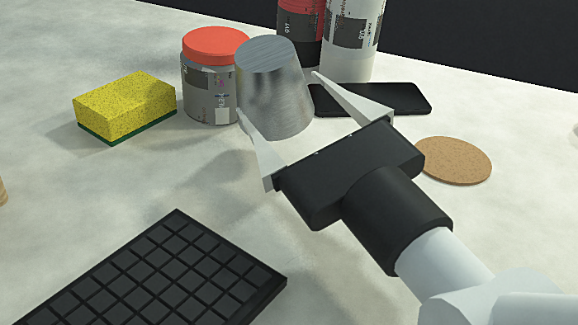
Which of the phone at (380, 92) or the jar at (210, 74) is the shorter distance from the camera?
The jar.
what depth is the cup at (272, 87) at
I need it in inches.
~18.3 inches.
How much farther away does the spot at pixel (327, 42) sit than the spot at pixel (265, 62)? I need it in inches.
~8.6 inches.
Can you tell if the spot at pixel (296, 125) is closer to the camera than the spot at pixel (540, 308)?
No.
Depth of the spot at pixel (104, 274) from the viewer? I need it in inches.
~15.4 inches.
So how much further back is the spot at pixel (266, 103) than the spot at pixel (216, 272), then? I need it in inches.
~2.8 inches.
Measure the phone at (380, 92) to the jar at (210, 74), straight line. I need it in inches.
~9.5 inches.
